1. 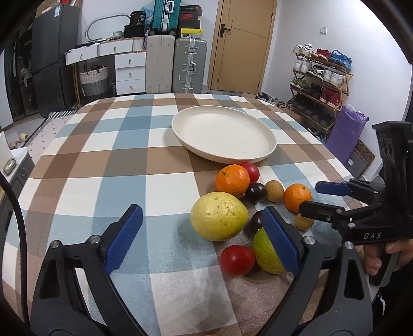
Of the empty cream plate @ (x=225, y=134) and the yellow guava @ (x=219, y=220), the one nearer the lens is the yellow guava.
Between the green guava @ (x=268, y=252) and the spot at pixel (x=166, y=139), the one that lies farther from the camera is the spot at pixel (x=166, y=139).
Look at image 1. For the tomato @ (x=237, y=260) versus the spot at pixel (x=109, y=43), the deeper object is the spot at pixel (x=109, y=43).
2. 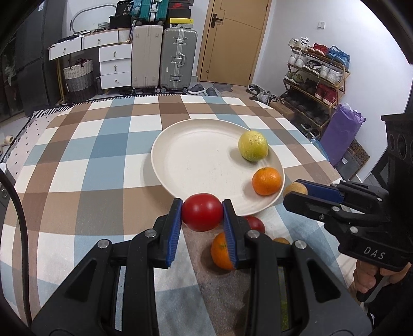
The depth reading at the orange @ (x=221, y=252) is 12.7 centimetres.
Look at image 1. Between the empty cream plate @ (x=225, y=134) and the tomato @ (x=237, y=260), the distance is 24.2 centimetres.
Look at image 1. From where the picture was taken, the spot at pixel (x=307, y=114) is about 143.3 centimetres away.
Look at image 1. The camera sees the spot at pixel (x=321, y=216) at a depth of 12.3 centimetres.
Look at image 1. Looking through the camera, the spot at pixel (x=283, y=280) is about 11.5 centimetres away.
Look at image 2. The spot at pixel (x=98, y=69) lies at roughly 135.4 centimetres from the camera.
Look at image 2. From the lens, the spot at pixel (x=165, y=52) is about 137.8 centimetres away.
